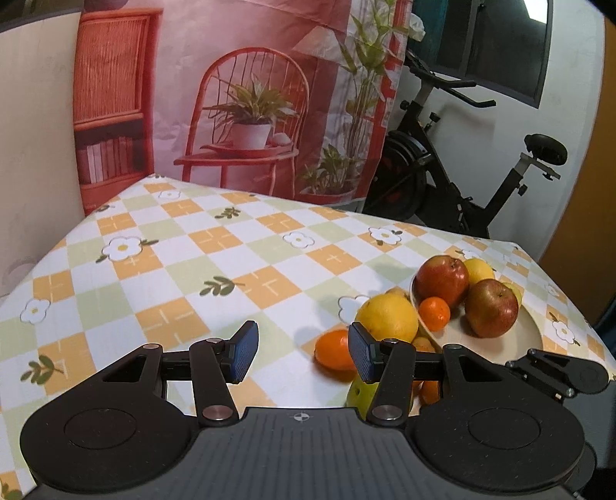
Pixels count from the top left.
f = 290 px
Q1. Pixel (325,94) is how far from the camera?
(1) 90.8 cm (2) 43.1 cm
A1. (1)

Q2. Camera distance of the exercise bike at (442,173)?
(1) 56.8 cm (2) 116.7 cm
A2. (2)

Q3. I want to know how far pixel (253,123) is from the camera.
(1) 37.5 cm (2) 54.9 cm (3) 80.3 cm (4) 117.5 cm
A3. (3)

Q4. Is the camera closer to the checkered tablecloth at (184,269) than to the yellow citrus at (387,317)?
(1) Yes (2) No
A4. (2)

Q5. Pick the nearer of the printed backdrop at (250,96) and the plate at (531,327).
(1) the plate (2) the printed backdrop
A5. (1)

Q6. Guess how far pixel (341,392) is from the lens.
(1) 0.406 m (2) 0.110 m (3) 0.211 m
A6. (3)

